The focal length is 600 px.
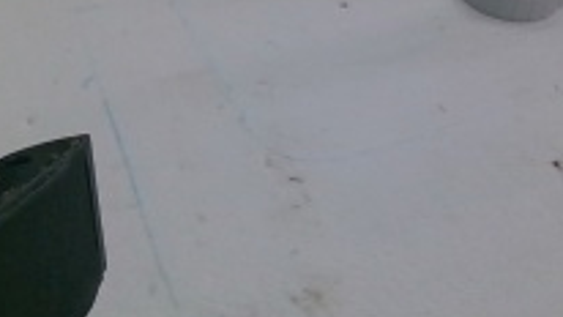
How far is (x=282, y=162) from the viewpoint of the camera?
250 millimetres

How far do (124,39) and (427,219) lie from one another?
0.183m

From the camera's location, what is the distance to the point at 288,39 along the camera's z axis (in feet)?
1.036

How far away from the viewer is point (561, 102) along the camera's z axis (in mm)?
282

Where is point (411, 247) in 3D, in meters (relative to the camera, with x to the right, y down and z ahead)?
(0.048, 0.033, 0.219)

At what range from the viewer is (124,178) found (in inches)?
9.55

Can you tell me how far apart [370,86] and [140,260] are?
0.139 meters

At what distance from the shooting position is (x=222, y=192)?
238 mm

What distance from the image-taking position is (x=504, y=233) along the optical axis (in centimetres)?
22.4

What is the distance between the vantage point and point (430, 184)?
0.242 metres

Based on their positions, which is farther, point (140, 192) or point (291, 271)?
point (140, 192)

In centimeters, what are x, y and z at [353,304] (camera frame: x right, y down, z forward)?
(2.5, 4.9, 20.2)

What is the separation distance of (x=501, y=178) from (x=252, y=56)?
0.137 m

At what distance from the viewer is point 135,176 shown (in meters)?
0.244

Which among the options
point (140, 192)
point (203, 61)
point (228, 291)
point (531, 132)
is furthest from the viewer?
point (203, 61)

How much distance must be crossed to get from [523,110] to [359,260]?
0.403 feet

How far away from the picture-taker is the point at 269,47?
31.0 cm

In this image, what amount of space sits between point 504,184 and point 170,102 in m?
0.152

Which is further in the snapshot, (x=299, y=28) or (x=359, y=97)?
(x=299, y=28)

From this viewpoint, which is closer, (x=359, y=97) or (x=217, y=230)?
(x=217, y=230)

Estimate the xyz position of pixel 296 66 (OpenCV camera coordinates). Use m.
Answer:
(0.008, -0.046, 0.299)

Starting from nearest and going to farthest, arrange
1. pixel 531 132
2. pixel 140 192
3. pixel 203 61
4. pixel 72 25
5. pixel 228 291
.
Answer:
pixel 228 291
pixel 140 192
pixel 531 132
pixel 203 61
pixel 72 25

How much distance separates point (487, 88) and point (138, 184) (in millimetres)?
173
